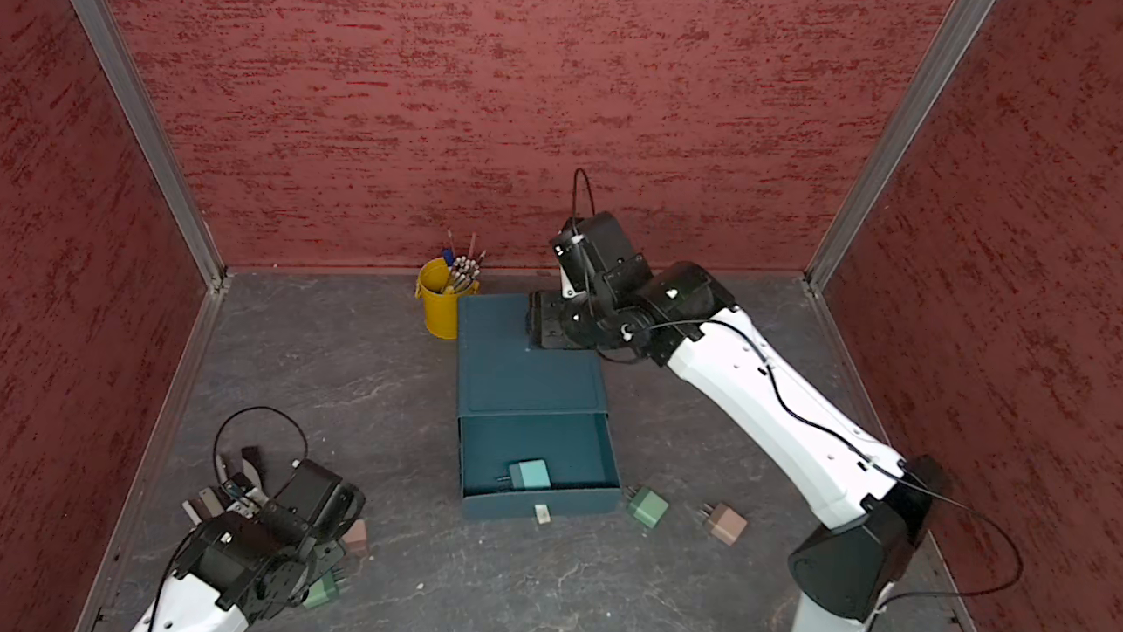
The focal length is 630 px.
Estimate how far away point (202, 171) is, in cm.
109.5
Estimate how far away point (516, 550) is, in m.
0.90
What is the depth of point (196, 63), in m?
0.94
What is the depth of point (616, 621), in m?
0.83
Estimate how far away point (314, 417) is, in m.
1.02
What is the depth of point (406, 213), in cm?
116.5
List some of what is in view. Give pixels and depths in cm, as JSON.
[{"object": "pens in bucket", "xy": [466, 270], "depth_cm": 100.4}]
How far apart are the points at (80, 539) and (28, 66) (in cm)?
61.5
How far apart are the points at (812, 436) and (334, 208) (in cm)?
91.4
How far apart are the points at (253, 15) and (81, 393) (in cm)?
57.5
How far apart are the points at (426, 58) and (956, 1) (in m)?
0.74
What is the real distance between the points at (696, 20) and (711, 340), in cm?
59.8
